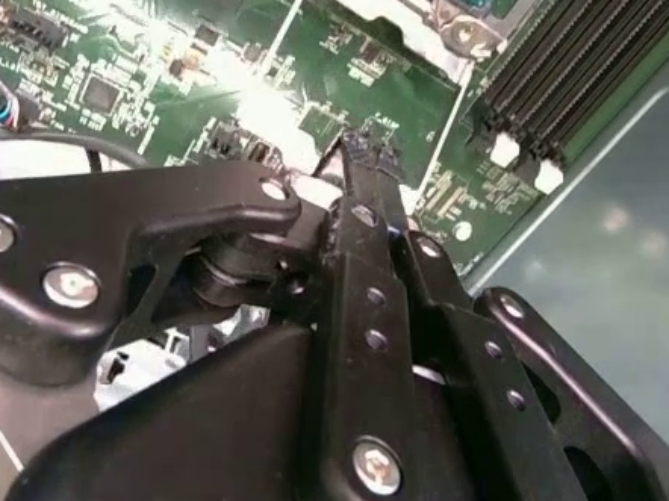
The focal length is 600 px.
### Is the camera more than 160 mm away from the spot at (301, 35)?
Yes

### Is the camera more than 400 mm away from the board seen at (140, 50)?
No

### Is the camera more than 100 mm away from the spot at (239, 49)?
Yes

